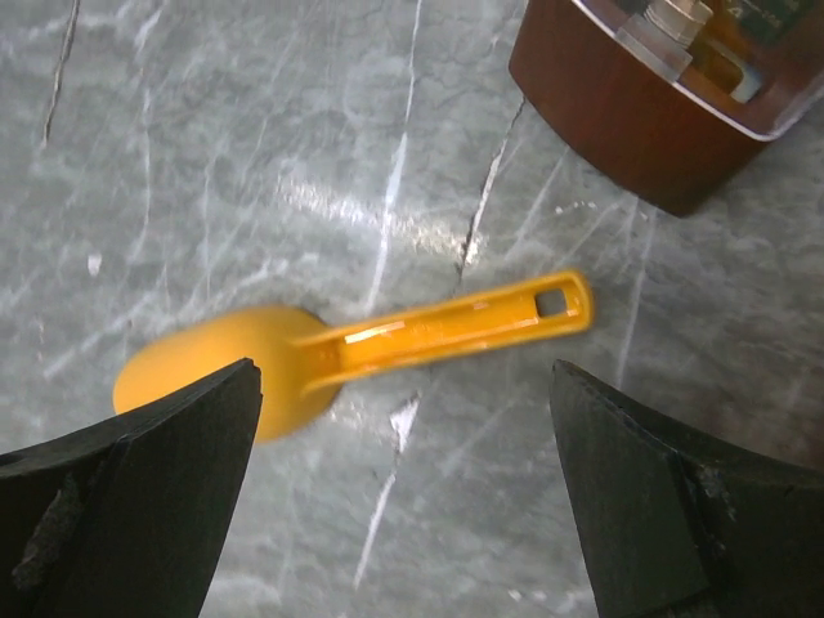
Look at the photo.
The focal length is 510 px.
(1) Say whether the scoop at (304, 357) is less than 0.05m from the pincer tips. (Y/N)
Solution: N
